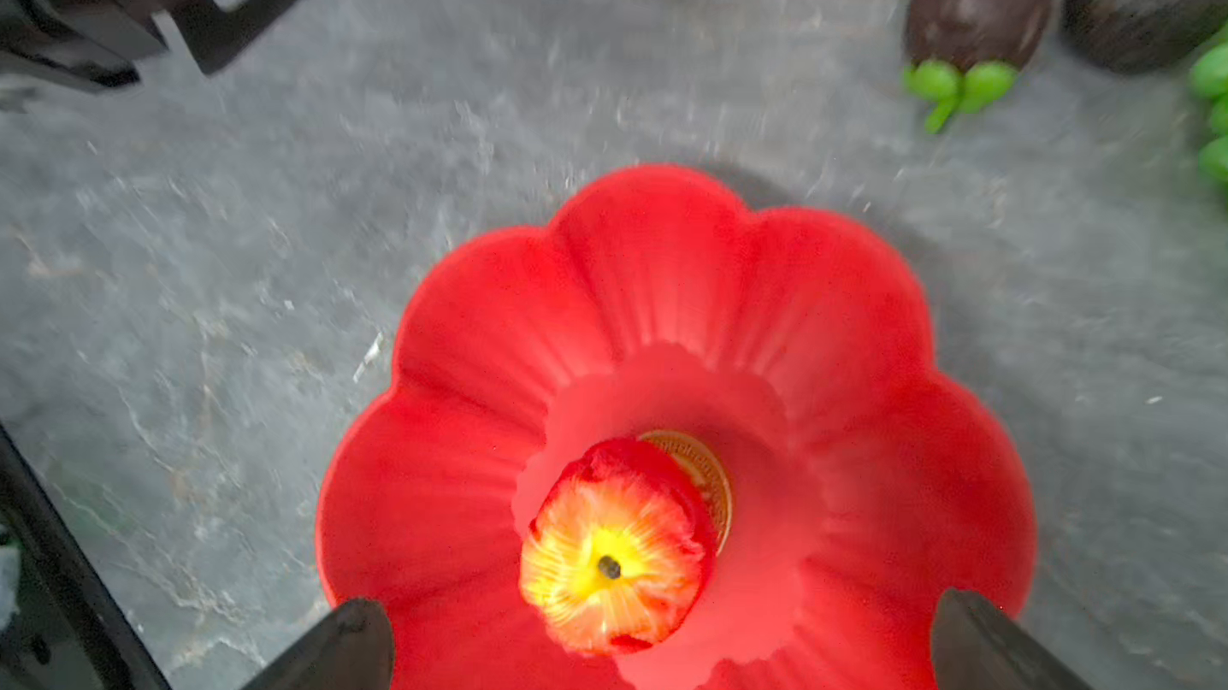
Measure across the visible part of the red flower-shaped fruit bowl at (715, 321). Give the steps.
True span ≈ 25.5 cm
Edges: (324, 489), (1028, 489)
Span in the image = 1028 − 324 = 704 px
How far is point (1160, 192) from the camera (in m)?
0.260
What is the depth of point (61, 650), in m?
0.262
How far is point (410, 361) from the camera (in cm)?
23.8
